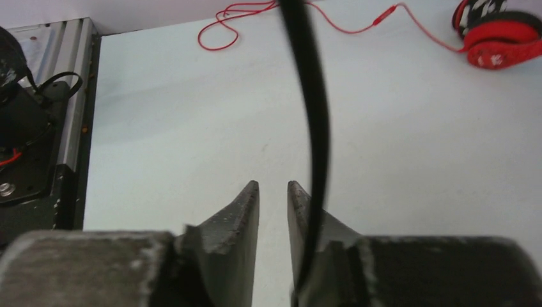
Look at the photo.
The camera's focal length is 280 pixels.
depth gap point x=259, y=26 vs point x=250, y=133	0.159 m
d(point x=259, y=26, point x=378, y=223)	0.406 m
point x=277, y=224 compared to point x=142, y=43, nearer	Point x=277, y=224
nearer of point x=408, y=119 and point x=381, y=187	Point x=381, y=187
point x=142, y=43 / point x=408, y=119 distance	0.448 m
direct distance point x=381, y=187–point x=250, y=133	0.167 m
point x=378, y=223 camera depth	0.276 m
